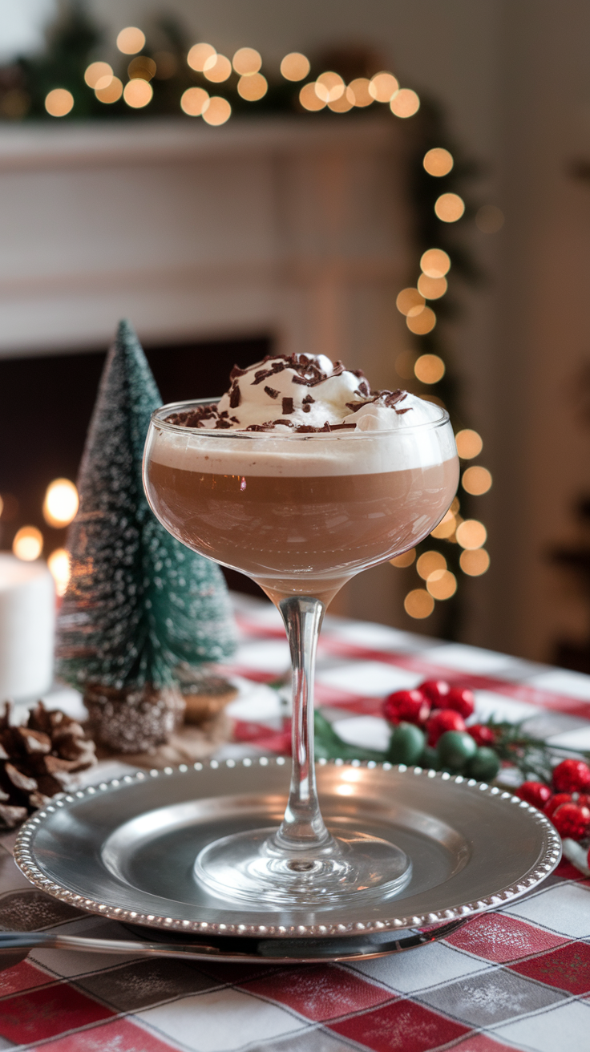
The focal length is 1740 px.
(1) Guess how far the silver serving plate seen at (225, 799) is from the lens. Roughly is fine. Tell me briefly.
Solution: Estimated at 617 mm.
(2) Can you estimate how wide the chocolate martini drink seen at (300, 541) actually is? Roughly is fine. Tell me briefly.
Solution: About 83 mm, judging by the image.
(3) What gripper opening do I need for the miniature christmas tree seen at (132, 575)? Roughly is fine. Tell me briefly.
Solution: 59 mm
